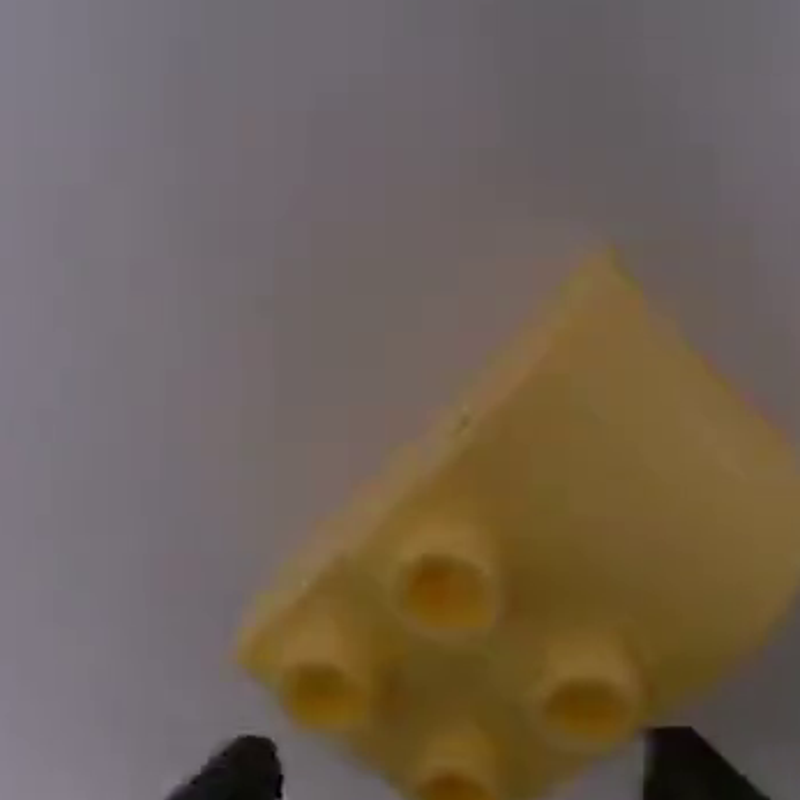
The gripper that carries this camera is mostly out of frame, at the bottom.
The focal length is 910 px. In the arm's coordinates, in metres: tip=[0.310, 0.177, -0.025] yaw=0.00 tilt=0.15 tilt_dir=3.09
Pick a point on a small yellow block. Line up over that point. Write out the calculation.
Small yellow block: pixel (600, 529)
Spot straight below the gripper: (468, 785)
Error right in the picture ≈ 0.012 m
Error up in the picture ≈ 0.035 m
Picture right, in the arm's axes = (cos(yaw), sin(yaw)) = (cos(0.00), sin(0.00)) = (1.000, 0.000)
Picture up, in the arm's axes = (-sin(yaw), cos(yaw)) = (0.000, 1.000)
Move = error right × picture right + error up × picture up = 0.012 × (1.000, 0.000) + 0.035 × (0.000, 1.000) = (0.012, 0.035) m
New position = tip + move = (0.310, 0.177) + (0.012, 0.035) = (0.322, 0.212) m
Length of the move = √(0.012² + 0.035²) = 0.037 m
Already lined up (within 0.02 m)? 0.037 ≥ 0.02, so no
